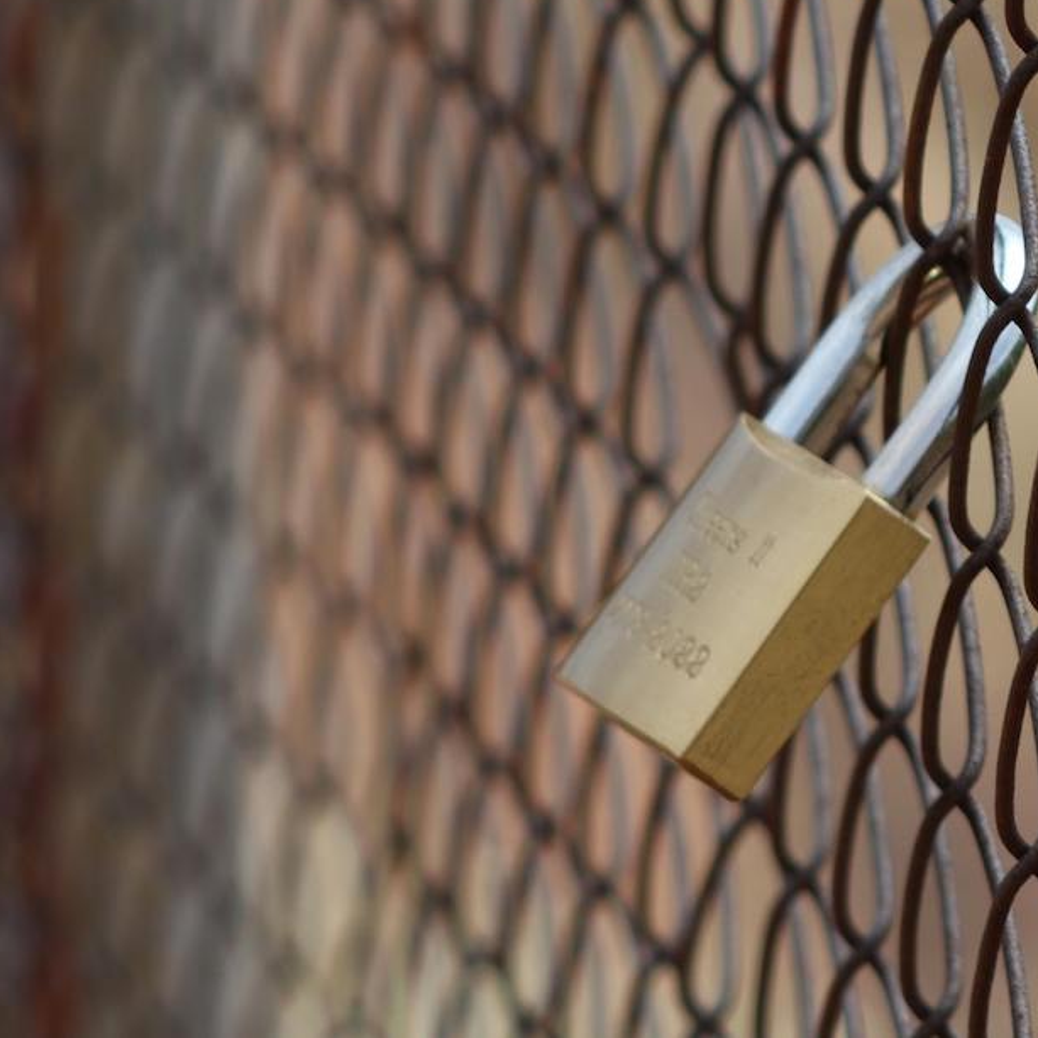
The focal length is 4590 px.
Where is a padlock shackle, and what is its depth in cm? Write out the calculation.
Pixel: (861, 361)
Edges: (822, 454), (1020, 226)
Span in the image = √((1020 − 822)² + (454 − 226)²) = 302 px
Physical span ≈ 2.9 cm
Distance from the camera = focal length × physical span / span in the image = 4590 × 2.9 / 302 = 44.1 cm
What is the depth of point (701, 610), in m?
0.438
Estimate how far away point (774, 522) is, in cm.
43.6
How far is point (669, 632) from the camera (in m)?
0.438
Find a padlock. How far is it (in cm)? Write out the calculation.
Pixel: (788, 537)
Edges: (645, 739), (1010, 224)
Span in the image = √((1010 − 645)² + (739 − 224)²) = 631 px
Physical span ≈ 6.0 cm
Distance from the camera = focal length × physical span / span in the image = 4590 × 6.0 / 631 = 43.6 cm
